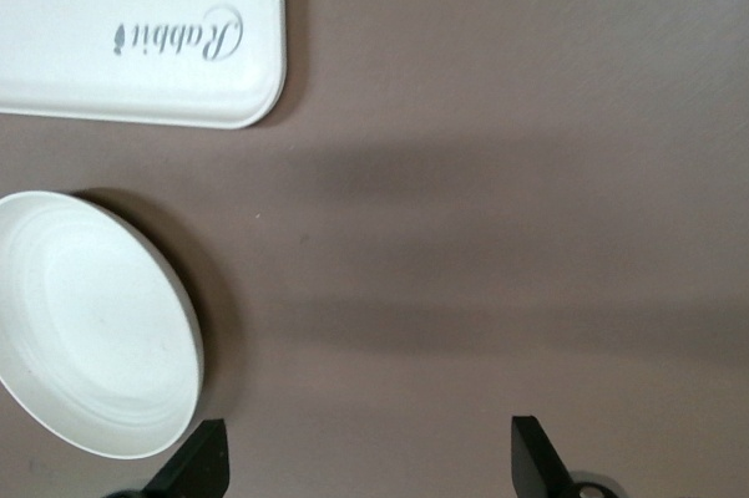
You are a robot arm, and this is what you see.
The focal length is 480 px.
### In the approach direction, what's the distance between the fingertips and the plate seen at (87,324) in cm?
18.9 cm

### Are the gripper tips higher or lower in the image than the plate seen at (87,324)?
lower

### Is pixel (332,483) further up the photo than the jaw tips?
no

